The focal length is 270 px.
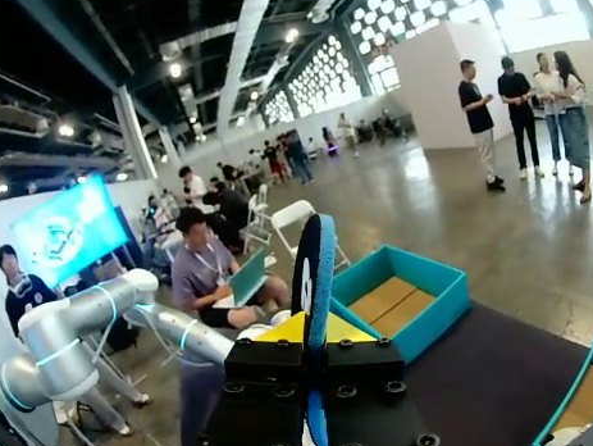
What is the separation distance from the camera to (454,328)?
0.623 meters

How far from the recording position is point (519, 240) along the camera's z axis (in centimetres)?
177.4

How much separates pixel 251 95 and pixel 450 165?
5.720 metres

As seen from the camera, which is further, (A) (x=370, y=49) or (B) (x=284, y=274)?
(A) (x=370, y=49)

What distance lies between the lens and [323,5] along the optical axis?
5137 millimetres

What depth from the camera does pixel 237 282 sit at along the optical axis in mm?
1517

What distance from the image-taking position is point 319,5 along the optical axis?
16.914 feet

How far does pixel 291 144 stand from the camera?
6997 mm

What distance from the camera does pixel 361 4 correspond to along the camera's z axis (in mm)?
5475

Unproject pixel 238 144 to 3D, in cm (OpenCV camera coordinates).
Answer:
(-162.5, -217.4, 717.9)

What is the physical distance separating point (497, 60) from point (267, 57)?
6.185 m

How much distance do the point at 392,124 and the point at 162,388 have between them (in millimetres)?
7899

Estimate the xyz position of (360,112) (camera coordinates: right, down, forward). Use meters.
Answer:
(1.851, -3.258, 7.304)

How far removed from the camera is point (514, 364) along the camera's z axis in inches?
16.24

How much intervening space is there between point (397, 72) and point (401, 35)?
3.861 feet

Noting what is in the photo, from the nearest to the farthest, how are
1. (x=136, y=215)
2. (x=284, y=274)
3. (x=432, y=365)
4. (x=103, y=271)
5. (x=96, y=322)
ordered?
(x=96, y=322), (x=432, y=365), (x=284, y=274), (x=103, y=271), (x=136, y=215)

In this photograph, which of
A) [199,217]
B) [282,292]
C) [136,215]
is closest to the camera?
[199,217]

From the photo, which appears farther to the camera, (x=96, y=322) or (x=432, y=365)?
(x=432, y=365)

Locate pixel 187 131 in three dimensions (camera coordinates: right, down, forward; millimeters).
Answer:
(-3250, -2657, 7192)

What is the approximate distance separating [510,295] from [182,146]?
798.5 cm

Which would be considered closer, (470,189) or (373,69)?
(470,189)

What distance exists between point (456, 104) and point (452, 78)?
549 mm

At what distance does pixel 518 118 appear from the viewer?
2.369 metres
